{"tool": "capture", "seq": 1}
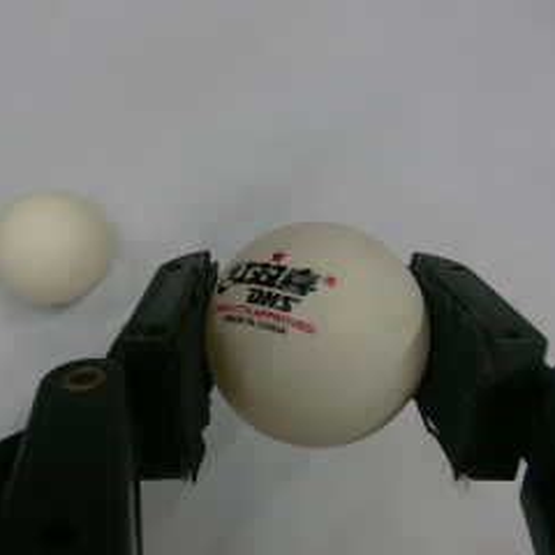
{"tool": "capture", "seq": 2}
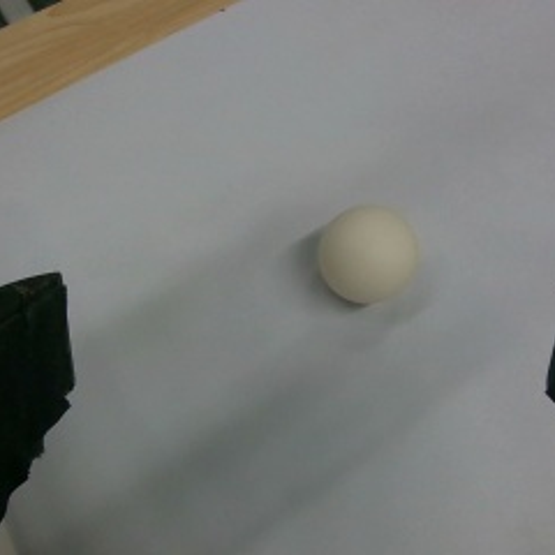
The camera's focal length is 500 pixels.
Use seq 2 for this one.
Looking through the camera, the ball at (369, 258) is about 189 mm away.
